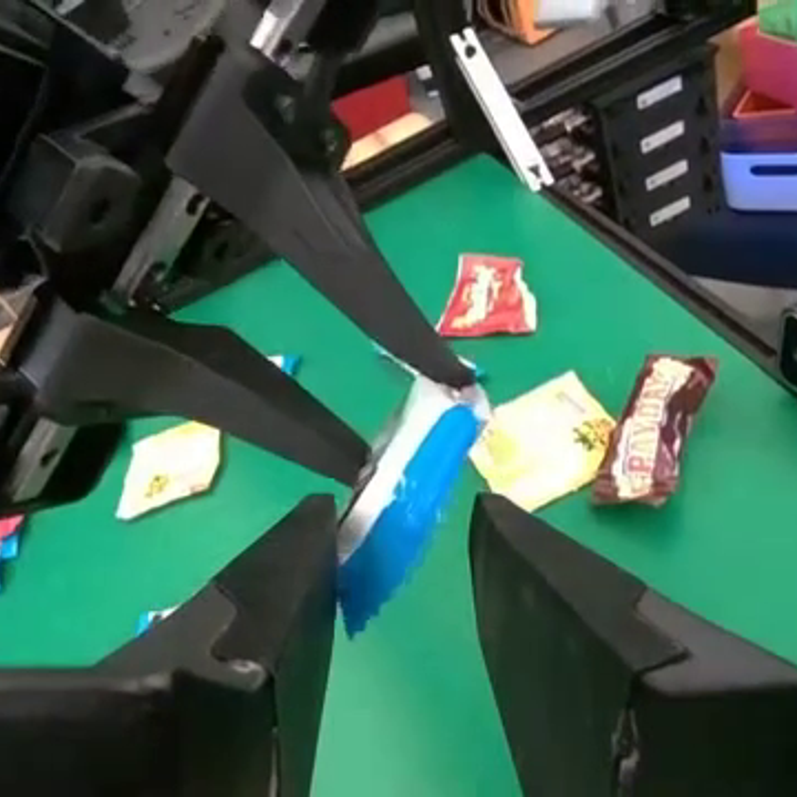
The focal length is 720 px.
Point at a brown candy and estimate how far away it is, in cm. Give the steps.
Pixel: (636, 479)
Opposite edges: (620, 419), (683, 441)
Size in the image = √((683 − 620)² + (441 − 419)²) = 67 px
Actual size ≈ 3.1 cm
Depth = focal length × actual size ÷ size in the image = 720 × 3.1 ÷ 67 = 33.3 cm
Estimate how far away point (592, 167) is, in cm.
71.4
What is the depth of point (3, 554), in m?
0.521
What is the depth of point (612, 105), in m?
0.663
